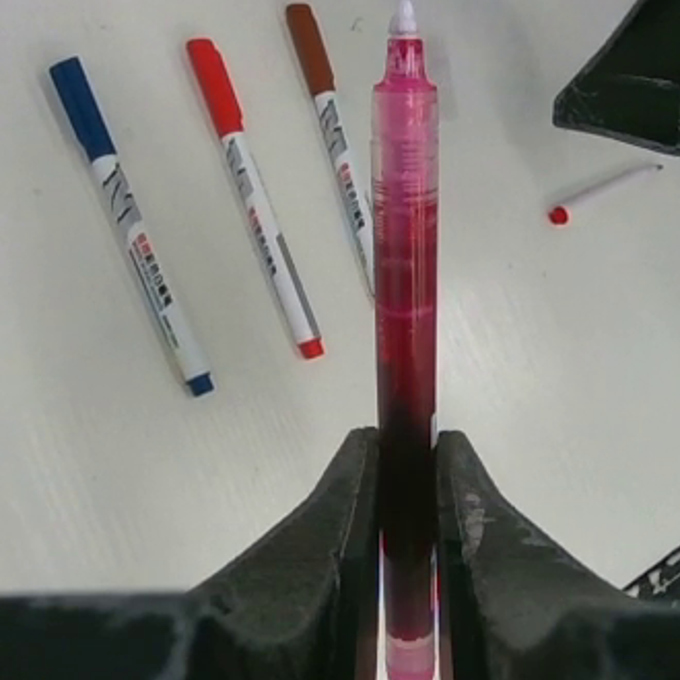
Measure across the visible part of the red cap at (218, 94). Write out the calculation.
True size ≈ 4.1 cm
Edges: (198, 40), (233, 132)
Size in the image = sqrt((233 - 198)^2 + (132 - 40)^2) = 98 px
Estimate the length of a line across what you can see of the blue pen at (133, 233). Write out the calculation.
True size ≈ 13.7 cm
Edges: (61, 62), (202, 394)
Size in the image = sqrt((202 - 61)^2 + (394 - 62)^2) = 361 px
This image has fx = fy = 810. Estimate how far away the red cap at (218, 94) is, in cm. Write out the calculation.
Distance = focal length * true size / size in the image = 810 * 4.1 / 98 = 33.9 cm
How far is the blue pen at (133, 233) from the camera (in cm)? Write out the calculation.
Distance = focal length * true size / size in the image = 810 * 13.7 / 361 = 30.7 cm
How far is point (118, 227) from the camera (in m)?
0.308
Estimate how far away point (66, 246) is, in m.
0.305
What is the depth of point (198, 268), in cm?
32.7
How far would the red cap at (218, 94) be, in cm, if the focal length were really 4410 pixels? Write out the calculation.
Distance = focal length * true size / size in the image = 4410 * 4.1 / 98 = 184.5 cm
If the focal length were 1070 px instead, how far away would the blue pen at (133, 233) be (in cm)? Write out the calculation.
Distance = focal length * true size / size in the image = 1070 * 13.7 / 361 = 40.6 cm
